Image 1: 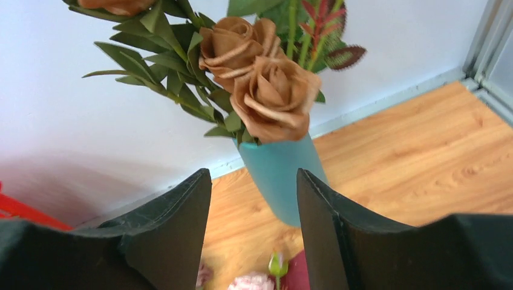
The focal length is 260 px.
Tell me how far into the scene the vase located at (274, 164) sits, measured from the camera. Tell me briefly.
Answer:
Close to 268 millimetres.
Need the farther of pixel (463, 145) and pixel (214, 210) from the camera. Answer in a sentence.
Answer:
Pixel (214, 210) is farther.
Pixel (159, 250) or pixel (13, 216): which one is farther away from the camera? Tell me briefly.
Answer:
Pixel (13, 216), I'd say.
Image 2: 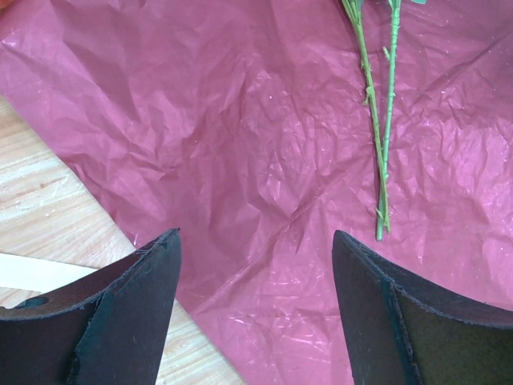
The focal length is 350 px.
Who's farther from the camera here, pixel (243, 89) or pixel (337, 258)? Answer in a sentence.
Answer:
Pixel (243, 89) lies farther out.
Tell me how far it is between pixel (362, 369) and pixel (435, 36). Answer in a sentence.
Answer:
It's about 371 millimetres.
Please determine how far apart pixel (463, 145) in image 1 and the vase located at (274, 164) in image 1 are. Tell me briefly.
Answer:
Around 311 millimetres, point to point.
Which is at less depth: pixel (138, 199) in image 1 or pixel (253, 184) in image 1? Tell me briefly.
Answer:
Looks like pixel (253, 184) in image 1.
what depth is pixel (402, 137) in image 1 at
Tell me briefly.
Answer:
About 420 millimetres from the camera.
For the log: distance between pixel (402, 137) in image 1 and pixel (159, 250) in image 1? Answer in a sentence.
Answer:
My estimate is 442 millimetres.
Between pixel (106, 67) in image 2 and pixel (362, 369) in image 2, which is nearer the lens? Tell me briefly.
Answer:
Pixel (362, 369) in image 2, I think.
